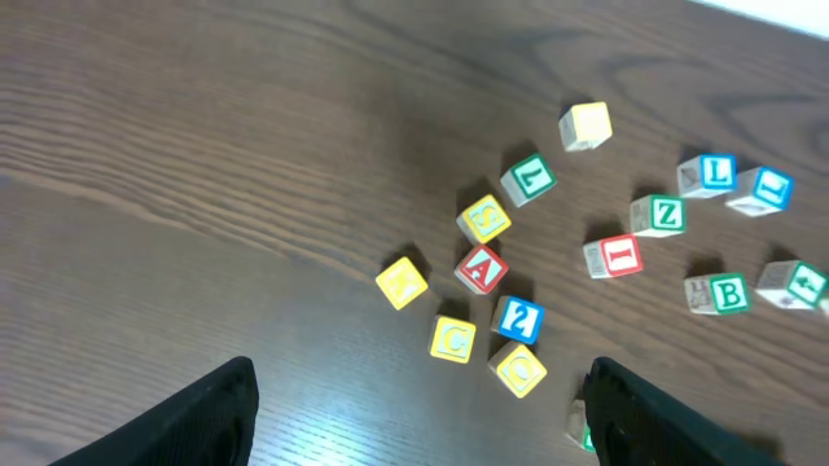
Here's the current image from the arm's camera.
Which way in the image should the yellow cube at <454, 338> be dragged so it ends up nearer the block at <586, 128>, right or left?
A. left B. right
B. right
An arrow in the image starts at the block at <586, 128> and ends at the yellow cube at <454, 338>. Ignoring vertical movement, which way does it point, right or left?
A. left B. right
A. left
